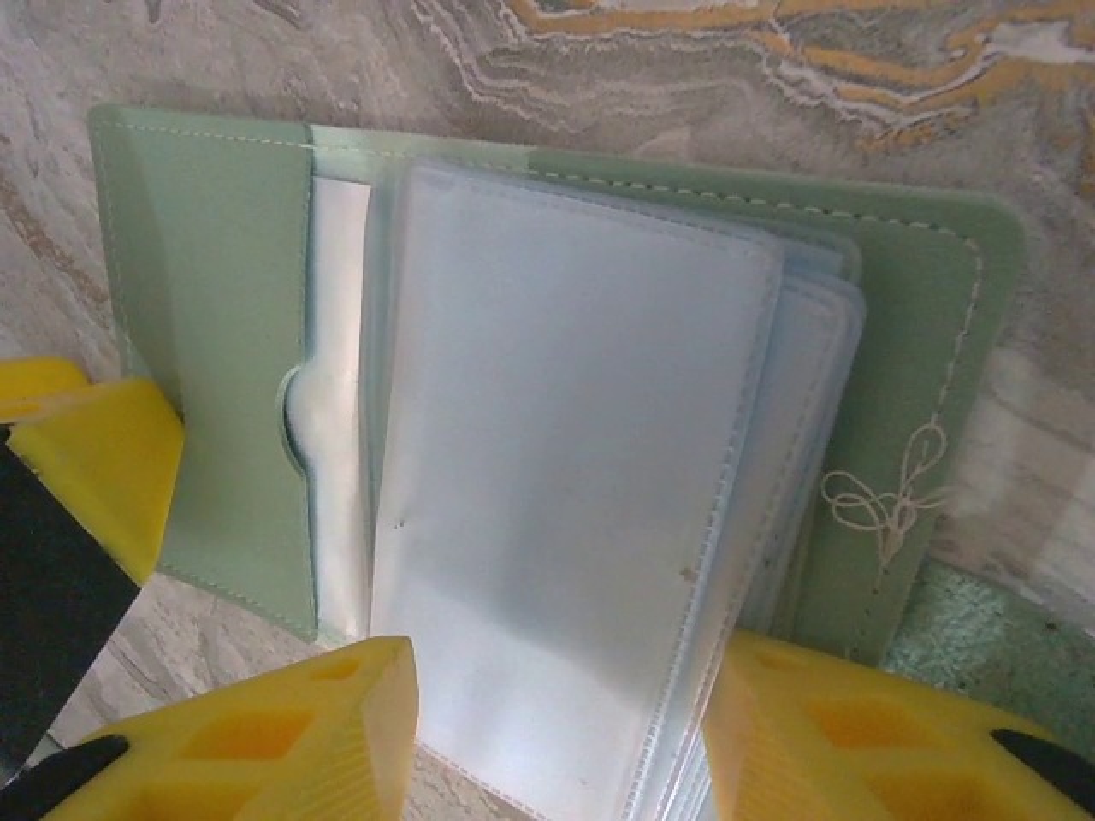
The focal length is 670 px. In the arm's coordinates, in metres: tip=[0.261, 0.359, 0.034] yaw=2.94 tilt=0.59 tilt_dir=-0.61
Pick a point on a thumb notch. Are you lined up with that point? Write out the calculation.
Thumb notch: at (301, 411)
Going straight down, the gripper lands at: (574, 647)
Error right in the image ≈ -0.064 m
Error up in the image ≈ 0.028 m
Image right, in the arm's axes = (cos(yaw), sin(yaw)) = (cos(2.94), sin(2.94)) = (-0.980, 0.200)
Image up, in the arm's axes = (-sin(yaw), cos(yaw)) = (-0.200, -0.980)
Move = error right × image right + error up × image up = -0.064 × (-0.980, 0.200) + 0.028 × (-0.200, -0.980) = (0.057, -0.040) m
Goal = tip + move = (0.261, 0.359) + (0.057, -0.040) = (0.318, 0.319) m
Length of the move = √(0.057² + (-0.040)²) = 0.070 m
Lined up (within 0.02 m)? 0.070 ≥ 0.02, so no
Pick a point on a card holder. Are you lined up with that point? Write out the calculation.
Card holder: at (204, 310)
Going straight down, the gripper lands at: (574, 647)
Error right in the image ≈ -0.087 m
Error up in the image ≈ 0.047 m
Image right, in the arm's axes = (cos(yaw), sin(yaw)) = (cos(2.94), sin(2.94)) = (-0.980, 0.200)
Image up, in the arm's axes = (-sin(yaw), cos(yaw)) = (-0.200, -0.980)
Move = error right × image right + error up × image up = -0.087 × (-0.980, 0.200) + 0.047 × (-0.200, -0.980) = (0.076, -0.063) m
Goal = tip + move = (0.261, 0.359) + (0.076, -0.063) = (0.337, 0.296) m
Length of the move = √(0.076² + (-0.063)²) = 0.099 m
Lined up (within 0.02 m)? 0.099 ≥ 0.02, so no
